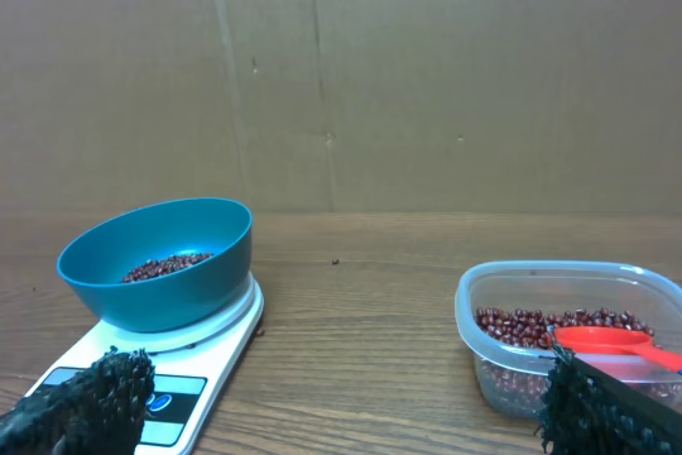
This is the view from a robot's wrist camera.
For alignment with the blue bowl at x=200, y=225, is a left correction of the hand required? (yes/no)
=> yes
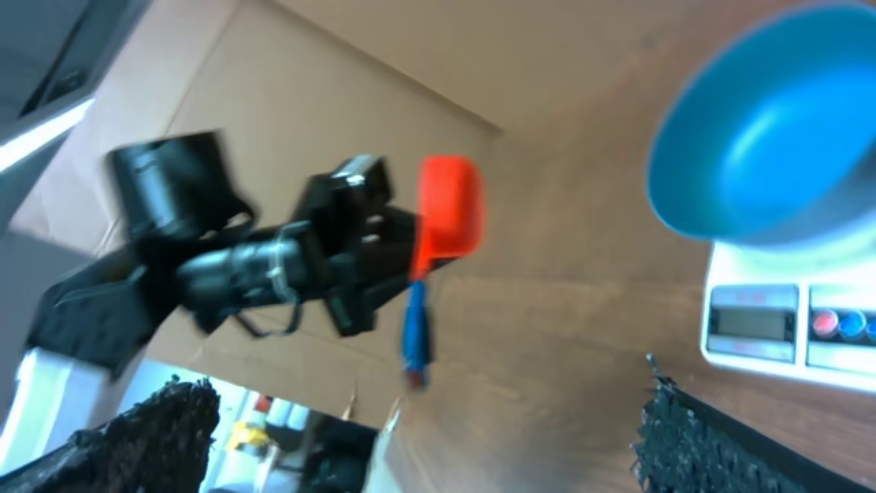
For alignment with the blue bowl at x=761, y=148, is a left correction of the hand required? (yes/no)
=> no
